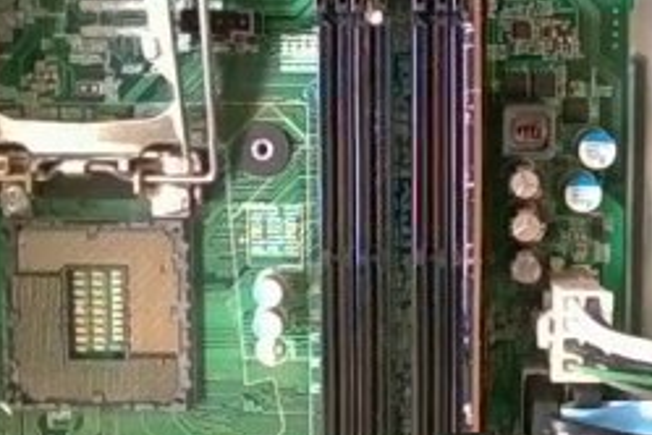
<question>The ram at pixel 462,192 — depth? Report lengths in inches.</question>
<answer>Its depth is about 8.6 inches.</answer>
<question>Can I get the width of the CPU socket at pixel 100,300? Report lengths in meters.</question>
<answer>Around 0.039 meters across.</answer>
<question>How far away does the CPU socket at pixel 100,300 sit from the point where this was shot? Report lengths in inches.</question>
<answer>9.2 inches or so.</answer>
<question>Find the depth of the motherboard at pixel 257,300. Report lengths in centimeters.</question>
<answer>Estimated at 23.1 centimeters.</answer>
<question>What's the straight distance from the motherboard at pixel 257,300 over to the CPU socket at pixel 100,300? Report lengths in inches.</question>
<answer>It's about 1.4 inches.</answer>
